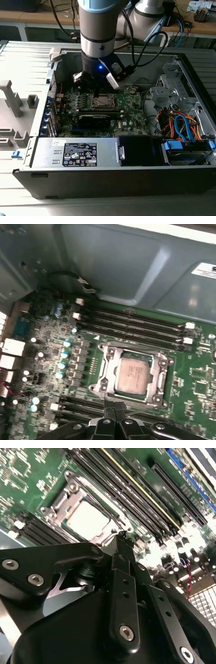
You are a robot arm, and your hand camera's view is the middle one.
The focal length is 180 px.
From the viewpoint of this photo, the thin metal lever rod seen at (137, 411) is 0.224 m away.
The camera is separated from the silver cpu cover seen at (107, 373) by 0.226 m.
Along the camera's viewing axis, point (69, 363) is 0.232 m out.
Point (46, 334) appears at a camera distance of 0.237 m.
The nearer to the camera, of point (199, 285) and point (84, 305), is point (199, 285).
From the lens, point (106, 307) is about 0.248 m away.
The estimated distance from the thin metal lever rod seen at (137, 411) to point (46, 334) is 0.155 m.
